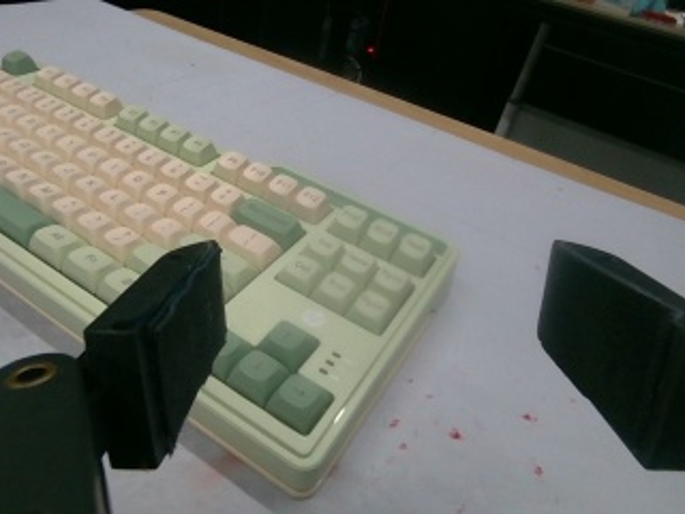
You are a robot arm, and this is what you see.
Give the 3D distance separating the spot at 461,345 and the spot at 613,108. (Unit: meters)
I'd say 1.525 m.
Give the 3D distance separating the spot at 493,213 and the spot at 108,386. (Unit: meters)
I'd say 0.332 m.
Give the 3D distance separating the spot at 459,56 and the spot at 671,345. (Unit: meters)
I'd say 1.826 m.
How much further from the camera does the spot at 459,56 appear to be than the spot at 493,213 in meters?
Around 1.334 m, I think.
What is the depth value of the spot at 671,345 in meters?
Roughly 0.068 m from the viewpoint.
Which has the lower depth value, the spot at 613,108 or the spot at 609,356?
Looks like the spot at 609,356.
Which has the larger distance to the camera, the spot at 461,345 or the spot at 108,386?
The spot at 461,345 is further.
